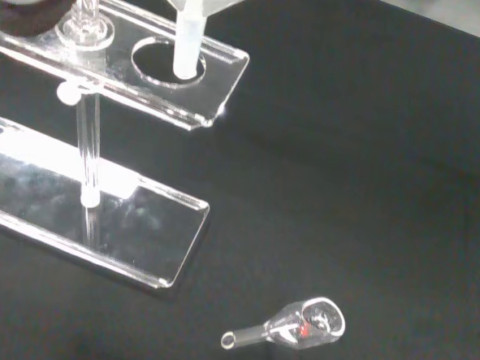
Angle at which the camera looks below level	49 degrees
